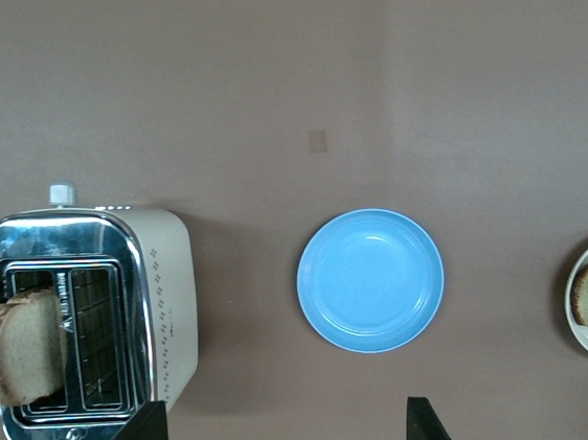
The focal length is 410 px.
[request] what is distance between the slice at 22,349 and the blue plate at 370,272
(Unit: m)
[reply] ~0.399 m.
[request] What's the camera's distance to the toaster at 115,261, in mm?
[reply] ~375 mm.
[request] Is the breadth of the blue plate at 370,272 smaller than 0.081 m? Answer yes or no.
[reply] No.
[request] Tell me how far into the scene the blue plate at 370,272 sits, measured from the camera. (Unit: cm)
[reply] ~56.1 cm.
